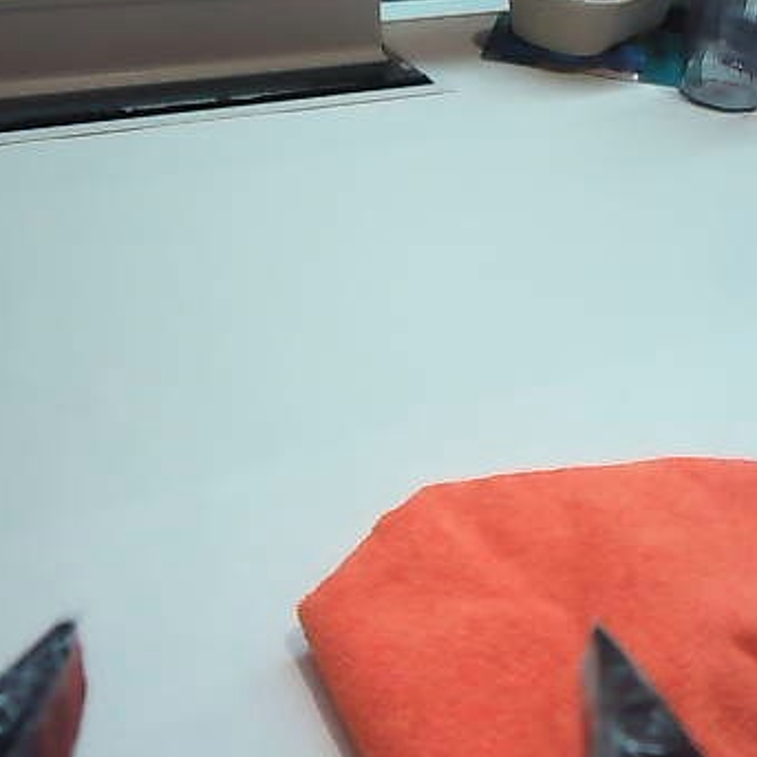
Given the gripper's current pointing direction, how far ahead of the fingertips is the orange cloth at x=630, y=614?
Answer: 158mm
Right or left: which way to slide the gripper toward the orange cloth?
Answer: Right
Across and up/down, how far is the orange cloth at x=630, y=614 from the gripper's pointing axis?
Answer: 71mm right, 169mm down
